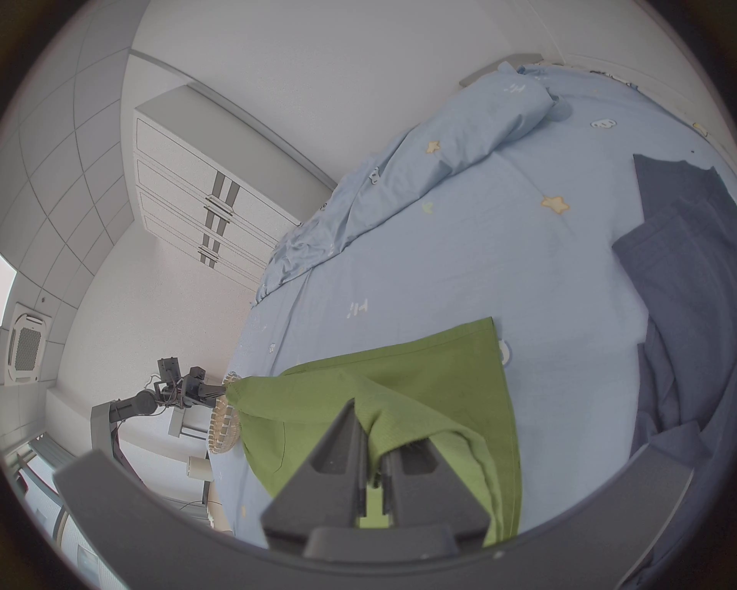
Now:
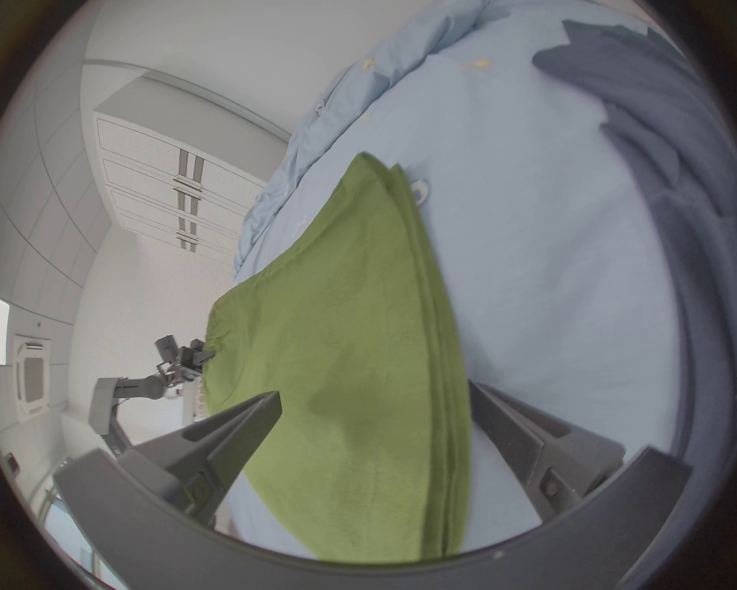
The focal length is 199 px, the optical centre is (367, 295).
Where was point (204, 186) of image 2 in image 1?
[235, 211]
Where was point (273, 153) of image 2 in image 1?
[309, 192]
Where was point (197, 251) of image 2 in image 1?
[215, 268]
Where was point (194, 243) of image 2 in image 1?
[214, 260]
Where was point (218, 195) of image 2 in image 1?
[248, 222]
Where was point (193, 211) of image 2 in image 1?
[219, 231]
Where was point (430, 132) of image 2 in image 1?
[512, 286]
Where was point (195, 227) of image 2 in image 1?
[218, 246]
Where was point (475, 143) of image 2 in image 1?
[549, 325]
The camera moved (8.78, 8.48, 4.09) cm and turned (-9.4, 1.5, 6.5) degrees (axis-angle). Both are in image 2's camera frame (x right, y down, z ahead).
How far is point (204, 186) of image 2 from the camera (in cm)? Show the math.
Match in image 1: (235, 211)
Lens distortion: too large to triangulate
Depth ≈ 103.9 cm
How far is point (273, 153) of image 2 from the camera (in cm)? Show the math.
Match in image 1: (309, 192)
Lens distortion: too large to triangulate
Depth ≈ 115.5 cm
